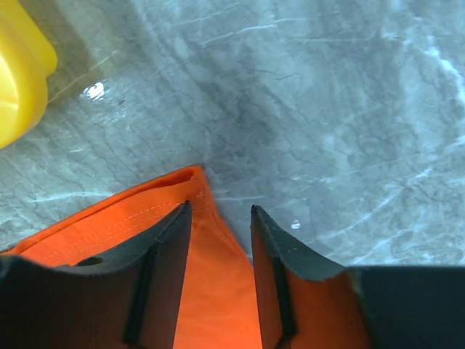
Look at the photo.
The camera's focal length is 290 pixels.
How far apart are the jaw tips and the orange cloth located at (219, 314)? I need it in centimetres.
11.4 centimetres
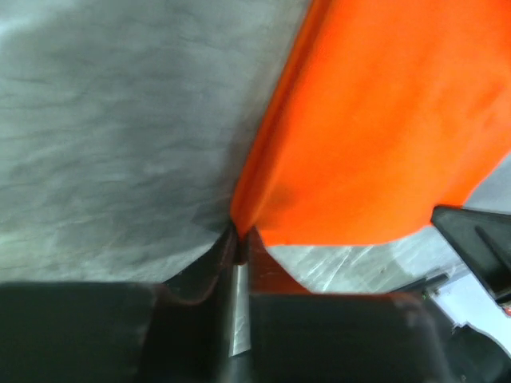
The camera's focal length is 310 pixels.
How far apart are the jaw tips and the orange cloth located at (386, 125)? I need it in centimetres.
8.5 centimetres
